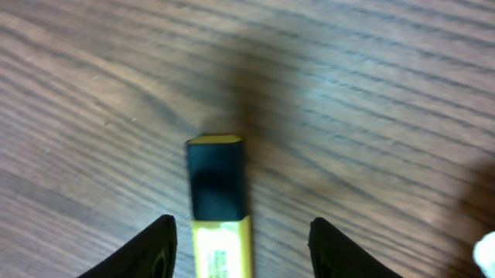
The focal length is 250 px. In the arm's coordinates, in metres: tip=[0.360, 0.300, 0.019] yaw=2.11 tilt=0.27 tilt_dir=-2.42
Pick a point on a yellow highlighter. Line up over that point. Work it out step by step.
Yellow highlighter: pixel (215, 150)
Going straight down, the gripper lands at: (246, 215)
Offset right in the image ≈ -0.012 m
Offset up in the image ≈ 0.028 m
Image right, in the arm's axes = (cos(yaw), sin(yaw)) = (cos(2.11), sin(2.11)) = (-0.513, 0.858)
Image up, in the arm's axes = (-sin(yaw), cos(yaw)) = (-0.858, -0.513)
Move = offset right × image right + offset up × image up = -0.012 × (-0.513, 0.858) + 0.028 × (-0.858, -0.513) = (-0.018, -0.025) m
New position = tip + move = (0.360, 0.300) + (-0.018, -0.025) = (0.342, 0.275) m
Distance to move = √((-0.018)² + (-0.025)²) = 0.031 m
Lined up already (within 0.02 m)? 0.031 ≥ 0.02, so no
